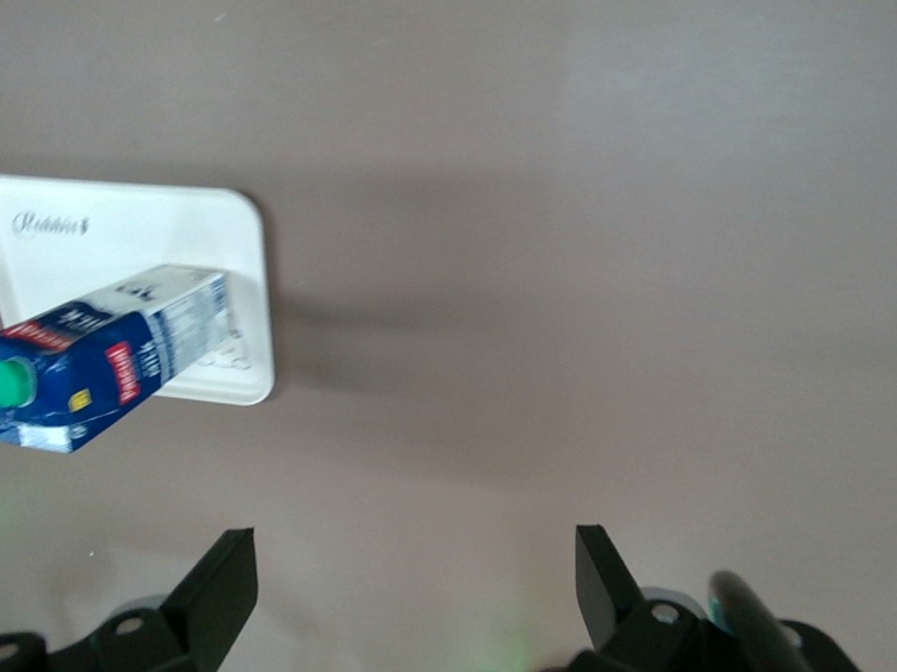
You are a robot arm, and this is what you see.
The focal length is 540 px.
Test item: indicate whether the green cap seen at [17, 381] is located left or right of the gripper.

left

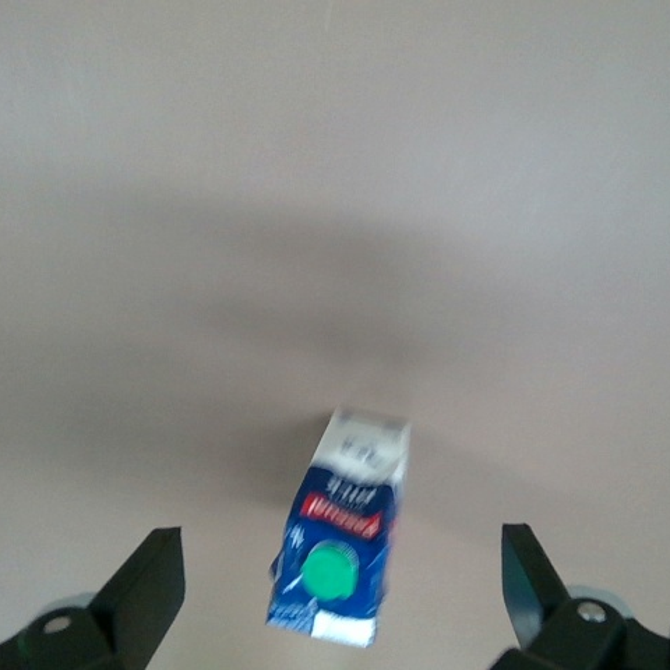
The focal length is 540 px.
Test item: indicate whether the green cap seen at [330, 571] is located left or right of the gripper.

left

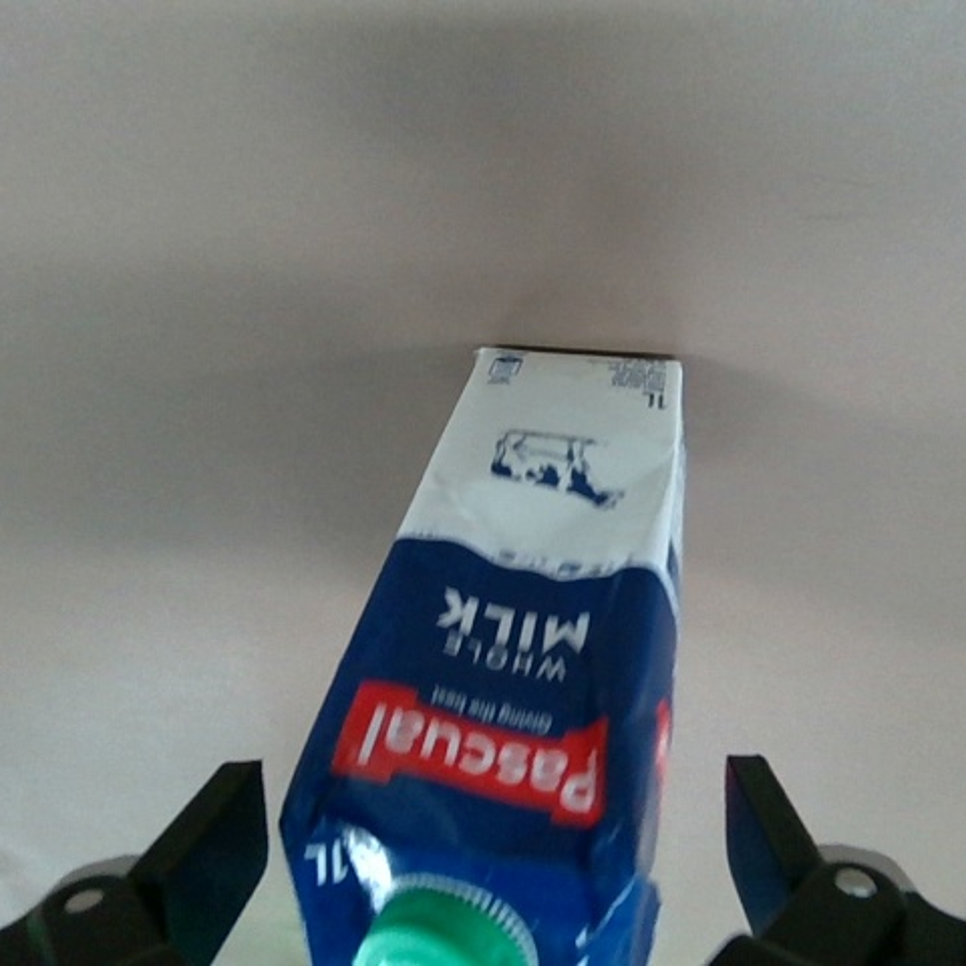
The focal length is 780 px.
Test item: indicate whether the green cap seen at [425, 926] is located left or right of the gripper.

left

